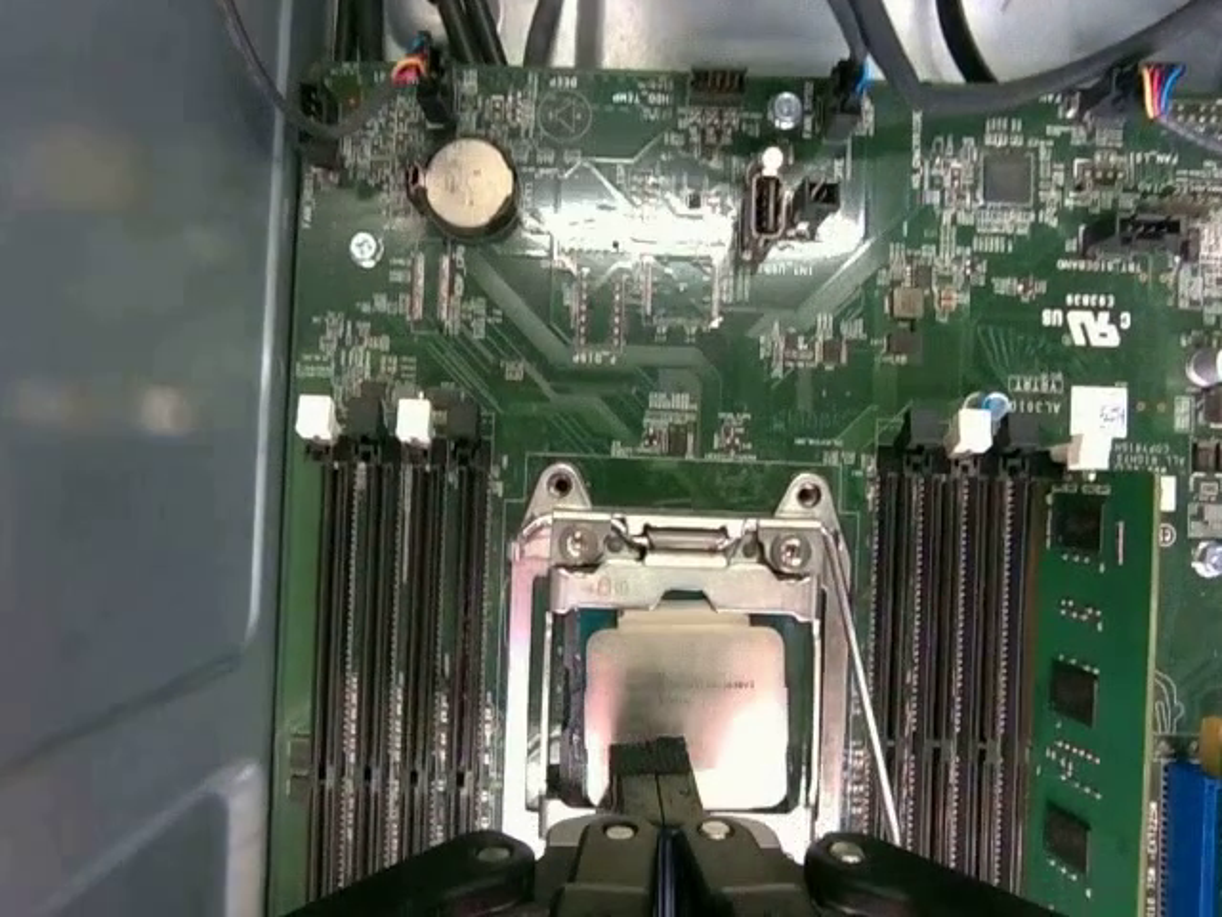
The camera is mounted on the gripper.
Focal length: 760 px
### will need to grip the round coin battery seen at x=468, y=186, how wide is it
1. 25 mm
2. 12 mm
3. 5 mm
1

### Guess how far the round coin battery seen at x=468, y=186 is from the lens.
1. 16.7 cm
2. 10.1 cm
1

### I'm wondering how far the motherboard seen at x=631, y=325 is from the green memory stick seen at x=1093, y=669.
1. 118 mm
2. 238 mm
1

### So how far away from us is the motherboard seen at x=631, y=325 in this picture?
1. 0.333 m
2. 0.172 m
2

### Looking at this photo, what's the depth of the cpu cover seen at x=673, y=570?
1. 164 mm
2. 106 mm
1

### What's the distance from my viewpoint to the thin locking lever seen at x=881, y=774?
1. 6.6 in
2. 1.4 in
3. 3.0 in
1

